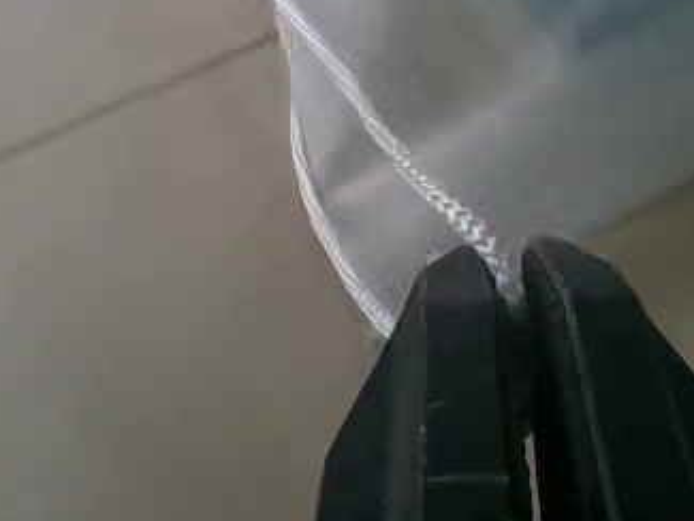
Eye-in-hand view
How long would a straight line from pixel (573, 329) to pixel (366, 498) be? No need to be exact. Answer in a sentence. Measured in 3D, the distance from pixel (573, 329) to pixel (366, 498) is 1 inch.
Based on this photo, what's the distance between pixel (408, 447) and pixel (447, 267)? No need to be exact. Answer in a sentence. Measured point to point, pixel (408, 447) and pixel (447, 267) are 1 inch apart.
Let me check the distance from pixel (598, 470) to pixel (453, 287). No need to be exact. Answer in a sentence. Going straight from pixel (598, 470) to pixel (453, 287) covers 1 inch.
Depth of pixel (447, 267) from the viewer? No need to be exact. Answer in a sentence. The depth at pixel (447, 267) is 3 inches.
What's the range from the camera to pixel (573, 329)? No need to be exact. Answer in a sentence. From the look of it, pixel (573, 329) is 3 inches from the camera.
Tell me the distance from the viewpoint to pixel (453, 287). No need to be exact. Answer in a sentence. Pixel (453, 287) sits 3 inches from the camera.
